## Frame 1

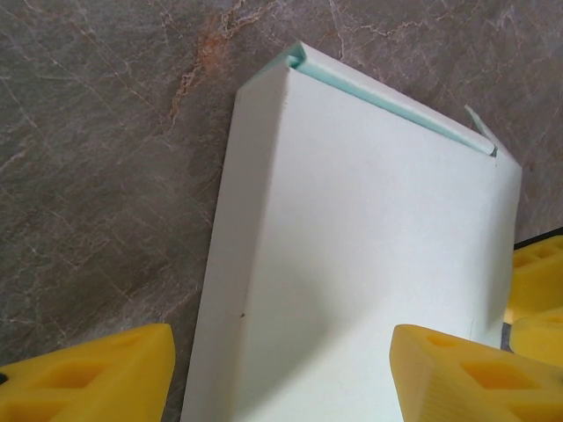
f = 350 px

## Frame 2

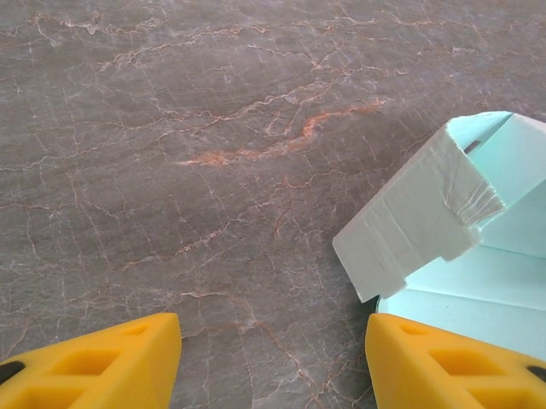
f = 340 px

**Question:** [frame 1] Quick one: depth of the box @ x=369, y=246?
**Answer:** about 11.1 centimetres

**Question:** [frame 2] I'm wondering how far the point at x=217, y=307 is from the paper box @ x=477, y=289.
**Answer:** about 17.5 centimetres

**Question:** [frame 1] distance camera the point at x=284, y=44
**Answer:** about 14.0 centimetres

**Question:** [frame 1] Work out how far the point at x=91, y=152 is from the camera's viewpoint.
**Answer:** about 10.6 centimetres

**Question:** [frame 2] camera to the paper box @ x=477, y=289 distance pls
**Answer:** about 22.5 centimetres

